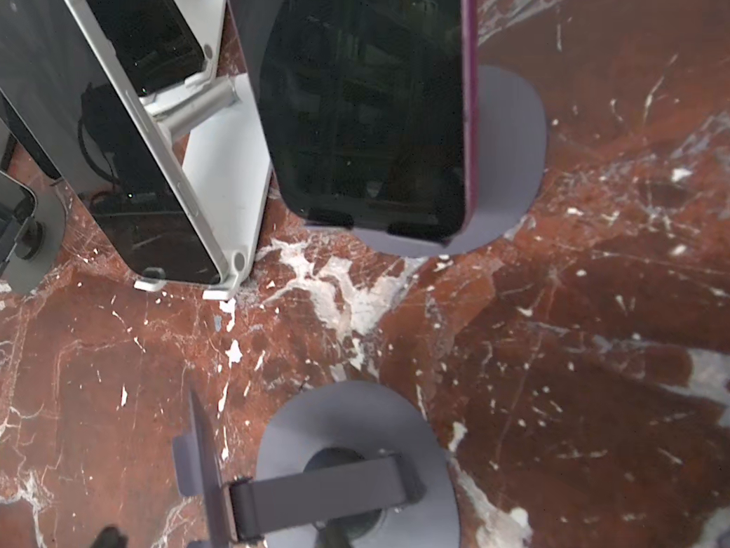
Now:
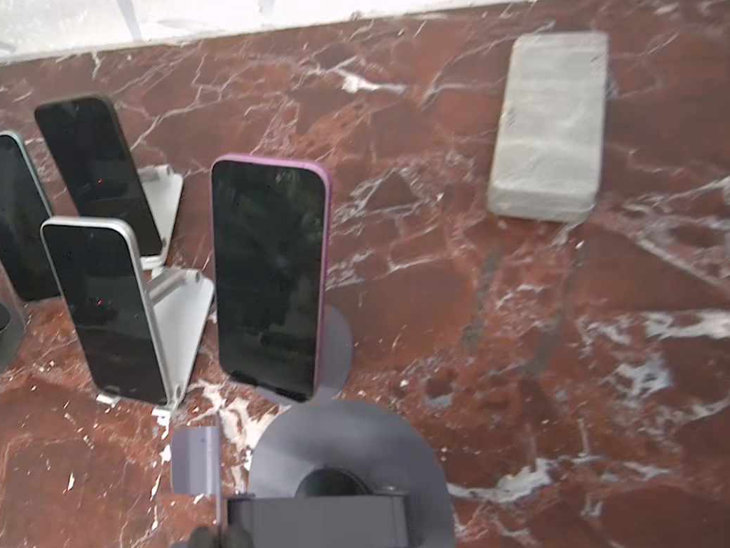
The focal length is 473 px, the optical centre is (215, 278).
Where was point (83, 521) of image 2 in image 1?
[139, 446]
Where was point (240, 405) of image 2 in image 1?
[337, 269]
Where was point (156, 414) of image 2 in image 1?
[212, 298]
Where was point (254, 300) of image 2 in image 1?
[313, 45]
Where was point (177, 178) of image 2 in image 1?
out of view
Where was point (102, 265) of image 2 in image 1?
[52, 62]
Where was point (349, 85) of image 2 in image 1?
out of view
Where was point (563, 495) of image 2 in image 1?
out of view
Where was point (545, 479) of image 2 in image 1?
out of view
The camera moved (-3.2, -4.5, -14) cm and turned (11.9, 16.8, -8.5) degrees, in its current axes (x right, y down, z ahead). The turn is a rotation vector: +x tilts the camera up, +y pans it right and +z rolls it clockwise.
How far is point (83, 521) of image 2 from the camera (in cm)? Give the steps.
Match in image 1: (139, 446)
Lens distortion: small, but non-square pixels can throw off triangulation
Depth by eye ≈ 36.1 cm
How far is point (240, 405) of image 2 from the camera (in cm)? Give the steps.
Match in image 1: (337, 269)
Lens distortion: small, but non-square pixels can throw off triangulation
Depth by eye ≈ 36.6 cm
